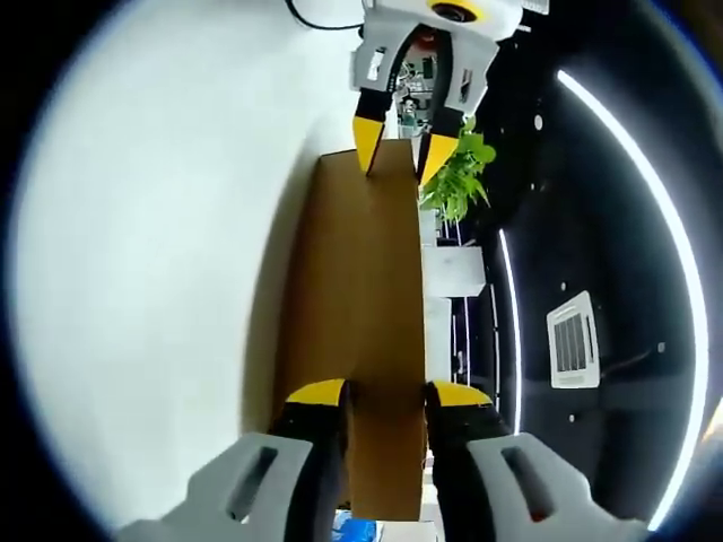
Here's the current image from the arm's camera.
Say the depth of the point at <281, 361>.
~13.0 centimetres

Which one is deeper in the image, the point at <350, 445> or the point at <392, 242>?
The point at <392, 242>

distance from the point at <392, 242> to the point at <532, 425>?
~401.2 centimetres

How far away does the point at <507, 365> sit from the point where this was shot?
~366.6 centimetres

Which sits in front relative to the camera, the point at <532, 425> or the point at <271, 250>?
The point at <271, 250>

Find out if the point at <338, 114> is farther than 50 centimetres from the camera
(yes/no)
No

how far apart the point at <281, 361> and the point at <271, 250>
~7.1 centimetres

